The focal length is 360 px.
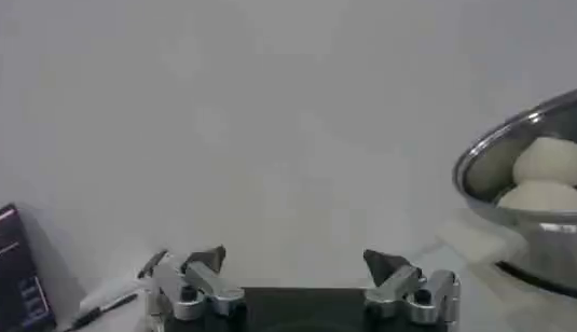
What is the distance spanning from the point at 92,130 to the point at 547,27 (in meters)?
0.83

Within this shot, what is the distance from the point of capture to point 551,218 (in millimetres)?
257

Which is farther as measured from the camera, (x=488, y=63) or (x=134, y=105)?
(x=134, y=105)

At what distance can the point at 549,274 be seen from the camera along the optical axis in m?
0.28

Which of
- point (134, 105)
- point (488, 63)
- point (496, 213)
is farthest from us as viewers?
point (134, 105)

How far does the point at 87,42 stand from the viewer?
0.66 metres

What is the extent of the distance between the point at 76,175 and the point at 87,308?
261 mm

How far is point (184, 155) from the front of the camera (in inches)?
26.74

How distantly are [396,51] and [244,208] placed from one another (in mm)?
394

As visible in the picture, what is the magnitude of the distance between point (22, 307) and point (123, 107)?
1.487 ft

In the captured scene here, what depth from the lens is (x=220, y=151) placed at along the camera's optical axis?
0.67 meters

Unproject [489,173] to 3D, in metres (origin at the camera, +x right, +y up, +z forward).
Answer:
(0.243, -0.009, 0.434)

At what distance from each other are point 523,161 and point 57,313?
2.908 feet

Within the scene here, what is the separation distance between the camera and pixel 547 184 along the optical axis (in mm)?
350

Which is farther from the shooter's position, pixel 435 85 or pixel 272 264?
pixel 272 264

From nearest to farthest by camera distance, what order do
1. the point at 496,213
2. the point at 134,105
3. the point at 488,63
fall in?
the point at 496,213 < the point at 488,63 < the point at 134,105

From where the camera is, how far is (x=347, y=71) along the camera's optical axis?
62.7 centimetres

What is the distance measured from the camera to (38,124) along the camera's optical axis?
27.44 inches

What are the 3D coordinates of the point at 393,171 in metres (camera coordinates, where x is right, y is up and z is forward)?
(0.188, -0.011, 0.646)

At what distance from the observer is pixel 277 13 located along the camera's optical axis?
621mm

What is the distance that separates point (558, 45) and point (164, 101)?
0.69 meters

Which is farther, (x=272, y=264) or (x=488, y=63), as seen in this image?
(x=272, y=264)

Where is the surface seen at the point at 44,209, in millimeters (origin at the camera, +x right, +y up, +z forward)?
(-509, -91, 726)
